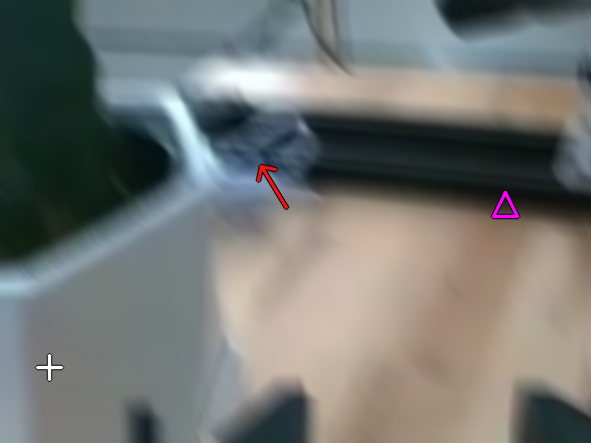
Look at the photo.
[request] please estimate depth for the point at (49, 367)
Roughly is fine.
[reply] approximately 0.27 meters
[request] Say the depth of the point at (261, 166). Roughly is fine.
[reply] approximately 0.49 meters
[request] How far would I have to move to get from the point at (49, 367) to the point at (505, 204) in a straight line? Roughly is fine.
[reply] approximately 0.30 meters
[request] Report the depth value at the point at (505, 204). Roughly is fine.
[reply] approximately 0.49 meters
